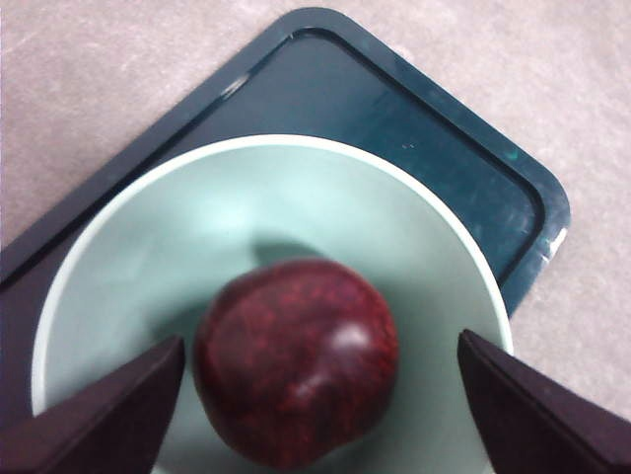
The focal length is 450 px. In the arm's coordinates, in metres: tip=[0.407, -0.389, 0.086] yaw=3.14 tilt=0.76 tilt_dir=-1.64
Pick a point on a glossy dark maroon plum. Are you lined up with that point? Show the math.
Glossy dark maroon plum: at (296, 373)
Spot straight below the gripper: (326, 345)
Gap right in the image ≈ -0.009 m
Gap up in the image ≈ -0.009 m
Image right, in the arm's axes = (cos(yaw), sin(yaw)) = (cos(3.14), sin(3.14)) = (-1.000, 0.002)
Image up, in the arm's axes = (-sin(yaw), cos(yaw)) = (-0.002, -1.000)
Move = gap right × image right + gap up × image up = -0.009 × (-1.000, 0.002) + (-0.009) × (-0.002, -1.000) = (0.009, 0.009) m
New position = tip + move = (0.407, -0.389) + (0.009, 0.009) = (0.416, -0.380) m
Distance to move = √(0.009² + 0.009²) = 0.013 m
Lined up (within 0.02 m)? 0.013 < 0.02, so yes
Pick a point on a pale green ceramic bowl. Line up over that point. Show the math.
Pale green ceramic bowl: at (119, 256)
Spot straight below the gripper: (326, 345)
Gap right in the image ≈ -0.058 m
Gap up in the image ≈ 0.024 m
Image right, in the arm's axes = (cos(yaw), sin(yaw)) = (cos(3.14), sin(3.14)) = (-1.000, 0.002)
Image up, in the arm's axes = (-sin(yaw), cos(yaw)) = (-0.002, -1.000)
Move = gap right × image right + gap up × image up = -0.058 × (-1.000, 0.002) + 0.024 × (-0.002, -1.000) = (0.058, -0.024) m
New position = tip + move = (0.407, -0.389) + (0.058, -0.024) = (0.465, -0.413) m
Distance to move = √(0.058² + (-0.024)²) = 0.063 m
Already lined up (within 0.02 m)? 0.063 ≥ 0.02, so no
